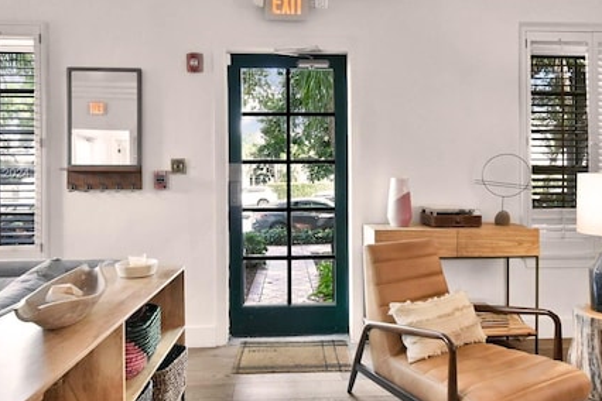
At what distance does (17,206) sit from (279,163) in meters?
1.99

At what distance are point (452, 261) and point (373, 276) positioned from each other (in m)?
1.31

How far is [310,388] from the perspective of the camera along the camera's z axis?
2624 millimetres

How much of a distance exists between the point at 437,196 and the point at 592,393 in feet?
5.02

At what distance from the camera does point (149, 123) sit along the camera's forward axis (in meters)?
3.16

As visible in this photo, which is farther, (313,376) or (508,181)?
(508,181)

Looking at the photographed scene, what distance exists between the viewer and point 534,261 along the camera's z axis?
3.17 meters

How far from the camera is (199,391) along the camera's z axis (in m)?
2.60

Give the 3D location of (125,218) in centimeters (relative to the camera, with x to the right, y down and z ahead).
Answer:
(-134, 13, 321)

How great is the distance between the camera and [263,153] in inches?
130

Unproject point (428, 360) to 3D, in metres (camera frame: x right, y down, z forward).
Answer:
(0.61, 0.76, 2.04)

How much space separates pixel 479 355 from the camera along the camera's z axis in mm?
2094

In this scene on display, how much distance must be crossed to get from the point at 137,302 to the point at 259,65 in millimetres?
2188

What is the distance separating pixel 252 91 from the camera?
3277 mm

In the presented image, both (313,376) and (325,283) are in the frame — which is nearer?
(313,376)

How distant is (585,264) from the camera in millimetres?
3403

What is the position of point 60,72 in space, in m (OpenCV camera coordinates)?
(-1.83, -0.98, 3.12)

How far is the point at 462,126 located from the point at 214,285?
2.32 meters

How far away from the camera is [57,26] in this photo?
309cm

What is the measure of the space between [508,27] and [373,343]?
269cm
